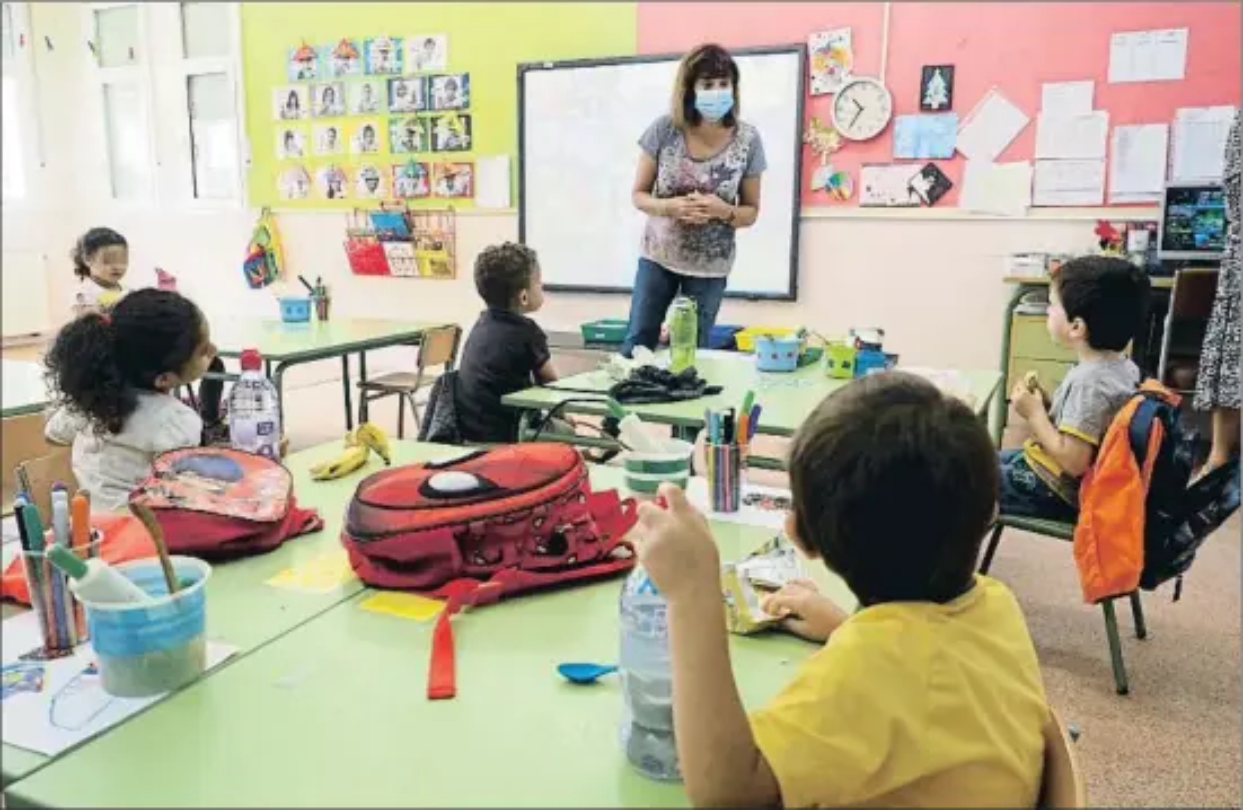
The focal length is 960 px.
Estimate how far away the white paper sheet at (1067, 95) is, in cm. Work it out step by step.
Endpoints: (1040, 98), (1094, 97)
Physical size: about 25.6 cm
Size in pixels = sqrt((1094 - 1040)^2 + (98 - 97)^2) = 54 px
Distance from the camera = focal length * physical size / size in pixels = 960 * 25.6 / 54 = 455.1 cm
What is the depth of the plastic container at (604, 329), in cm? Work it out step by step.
Endpoints: (580, 330), (628, 330)
Physical size: about 20.4 cm
Size in pixels = 628 - 580 = 48 px
Distance from the camera = focal length * physical size / size in pixels = 960 * 20.4 / 48 = 408.0 cm
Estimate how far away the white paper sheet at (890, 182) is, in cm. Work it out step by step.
Endpoints: (857, 199), (920, 199)
Physical size: about 32.3 cm
Size in pixels = 920 - 857 = 63 px
Distance from the camera = focal length * physical size / size in pixels = 960 * 32.3 / 63 = 492.2 cm
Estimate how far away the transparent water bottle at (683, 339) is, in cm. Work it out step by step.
Endpoints: (682, 296), (681, 372)
Physical size: about 22.1 cm
Size in pixels = sqrt((682 - 681)^2 + (372 - 296)^2) = 76 px
Distance from the camera = focal length * physical size / size in pixels = 960 * 22.1 / 76 = 279.2 cm
